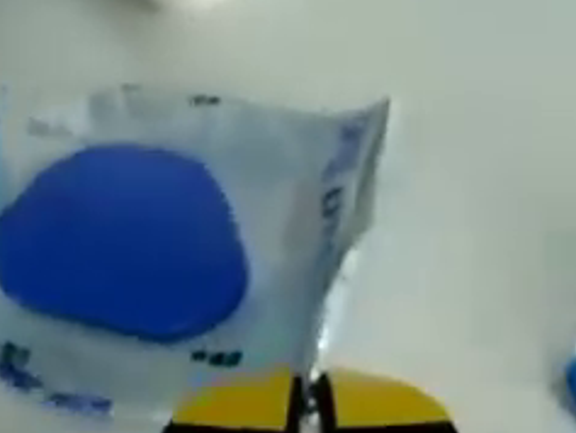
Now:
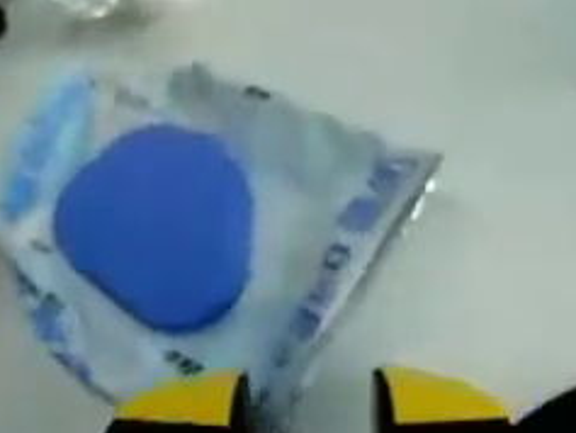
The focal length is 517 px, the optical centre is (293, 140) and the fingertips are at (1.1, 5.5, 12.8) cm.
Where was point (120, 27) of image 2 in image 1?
[130, 1]
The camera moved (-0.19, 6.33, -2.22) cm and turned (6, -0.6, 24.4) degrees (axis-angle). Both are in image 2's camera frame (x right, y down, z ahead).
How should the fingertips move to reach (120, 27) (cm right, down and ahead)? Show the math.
In image 1: (130, 1)
Lens distortion: noticeable, but triangulation still works here
Corrected for the turn = (130, 1) rotated by (-6, 0.6, -24.4) degrees = (107, 133)
Shift in y = 133 − 27 = 106 px
Pixels from centre = 133 − 140 = -7 px
Depth = (focal length × move down − pixels from centre × move ahead) / shift = (517 × 6.33 − (-7) × (-2.22)) / 106 = (3272.61 − 15.54) / 106 = 3257.07 / 106 = 30.7 cm
Right of the camera ≈ -10.9 cm
Down from the camera ≈ -7.0 cm
Offset = (right, down, depth) − fingertips = (-10.9, -7.0, 30.7) − (1.1, 5.5, 12.8) = (-12.0, -12.5, 17.9) cm
If I closed now, would that point be between the fingertips? no
